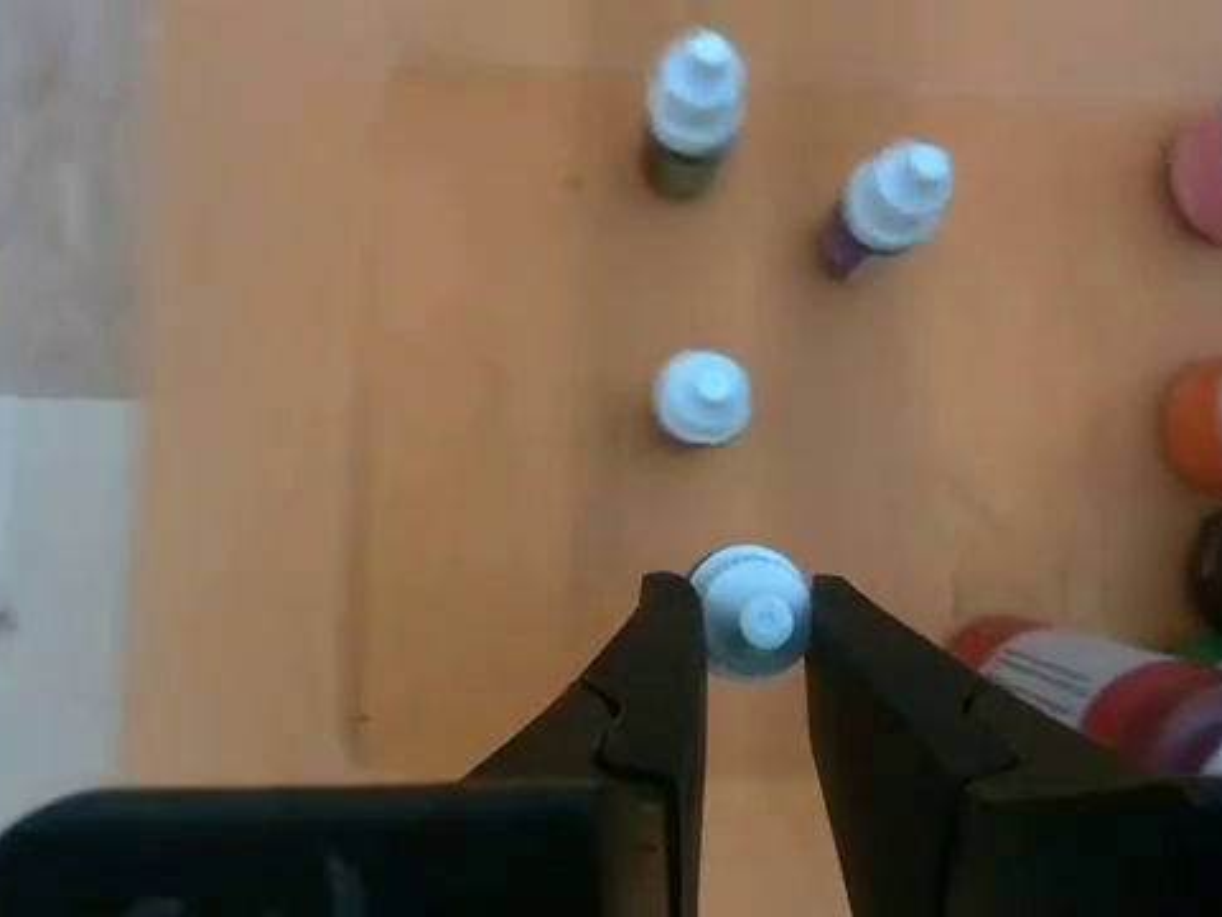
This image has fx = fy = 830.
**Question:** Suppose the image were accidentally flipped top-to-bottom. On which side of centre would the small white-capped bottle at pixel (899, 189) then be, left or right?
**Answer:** Right.

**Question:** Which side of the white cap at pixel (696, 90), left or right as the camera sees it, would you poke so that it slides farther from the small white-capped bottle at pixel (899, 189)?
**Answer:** Right.

